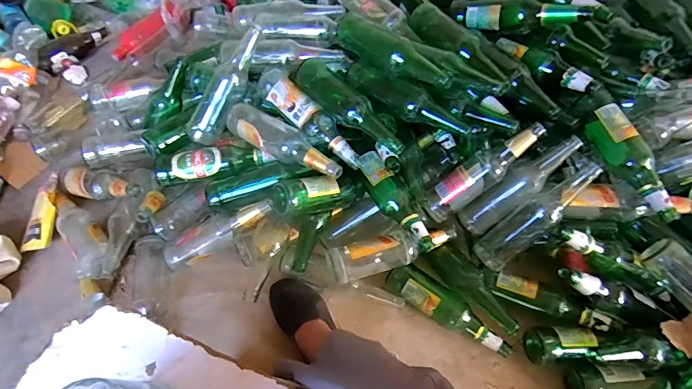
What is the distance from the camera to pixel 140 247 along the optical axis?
33.18 inches

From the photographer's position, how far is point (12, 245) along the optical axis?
0.82 meters

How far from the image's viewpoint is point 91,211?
88.0 centimetres

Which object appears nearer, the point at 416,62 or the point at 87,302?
the point at 416,62

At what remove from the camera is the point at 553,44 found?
31.65 inches

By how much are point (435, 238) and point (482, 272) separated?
11.1cm

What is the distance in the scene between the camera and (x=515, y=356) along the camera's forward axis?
2.498ft

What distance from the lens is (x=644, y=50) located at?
0.77 meters

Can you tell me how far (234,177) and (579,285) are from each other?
668 millimetres

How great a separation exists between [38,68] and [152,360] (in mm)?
942

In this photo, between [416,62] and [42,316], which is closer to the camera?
[416,62]

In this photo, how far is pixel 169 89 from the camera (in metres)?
0.85

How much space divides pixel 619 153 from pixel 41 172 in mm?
1261

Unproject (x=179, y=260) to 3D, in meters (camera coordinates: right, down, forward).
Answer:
(-0.337, 0.133, 0.804)

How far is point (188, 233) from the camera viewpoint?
80.4 centimetres

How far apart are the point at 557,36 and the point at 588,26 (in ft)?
0.19

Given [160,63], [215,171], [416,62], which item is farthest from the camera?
[160,63]

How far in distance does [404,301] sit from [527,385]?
267 millimetres

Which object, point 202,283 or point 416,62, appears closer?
point 416,62

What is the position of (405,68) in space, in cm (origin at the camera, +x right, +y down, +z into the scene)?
(10.7, -22.6, 71.2)

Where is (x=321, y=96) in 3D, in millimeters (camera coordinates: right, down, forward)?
(-48, -194, 792)

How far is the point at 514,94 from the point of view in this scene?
775 millimetres

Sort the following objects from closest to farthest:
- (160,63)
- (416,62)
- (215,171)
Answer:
(416,62) → (215,171) → (160,63)
